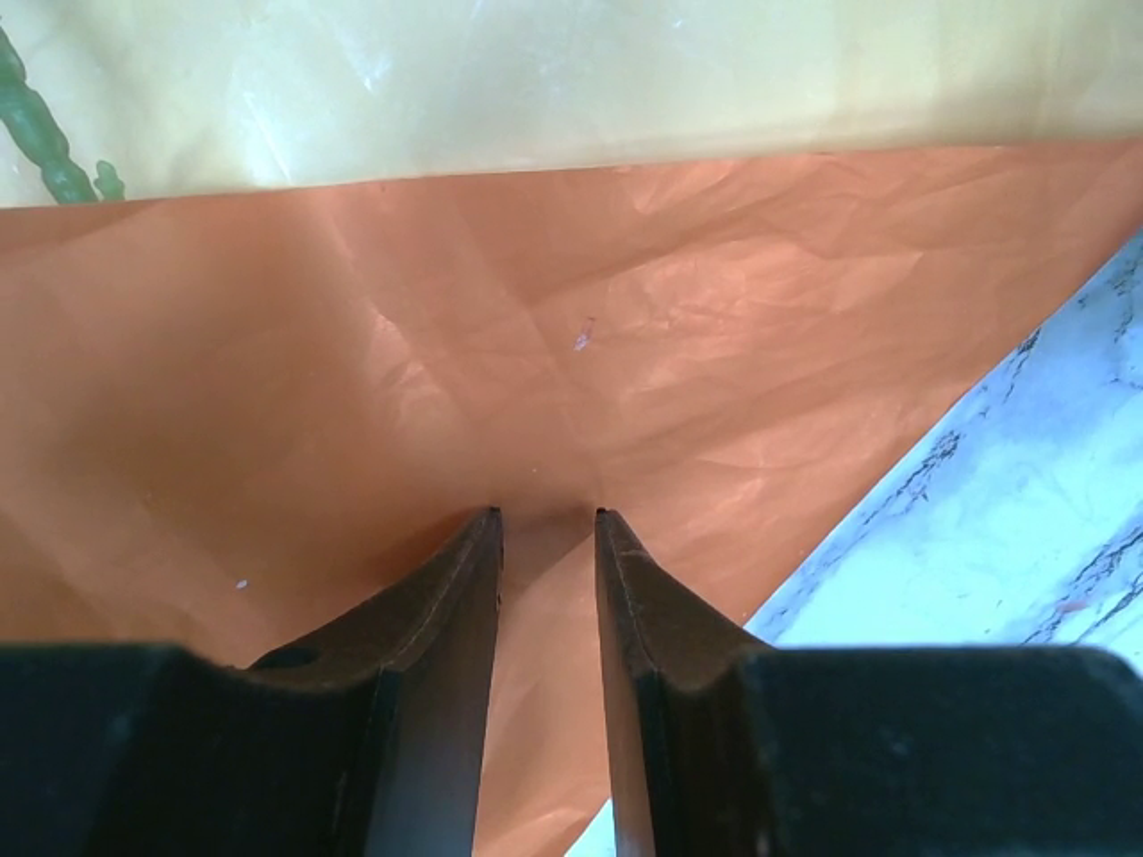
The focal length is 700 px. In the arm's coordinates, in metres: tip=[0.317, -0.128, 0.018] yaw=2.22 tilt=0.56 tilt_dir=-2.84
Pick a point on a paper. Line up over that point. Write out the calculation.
Paper: at (263, 391)
Where the gripper would land: (543, 517)
Gap right in the image ≈ -0.053 m
Gap up in the image ≈ 0.033 m
Image right, in the arm's axes = (cos(yaw), sin(yaw)) = (cos(2.22), sin(2.22)) = (-0.605, 0.797)
Image up, in the arm's axes = (-sin(yaw), cos(yaw)) = (-0.797, -0.605)
Move = gap right × image right + gap up × image up = -0.053 × (-0.605, 0.797) + 0.033 × (-0.797, -0.605) = (0.006, -0.062) m
New position = tip + move = (0.317, -0.128) + (0.006, -0.062) = (0.323, -0.190) m
Distance to move = √(0.006² + (-0.062)²) = 0.062 m
Lined up before moving (within 0.02 m)? 0.062 ≥ 0.02, so no
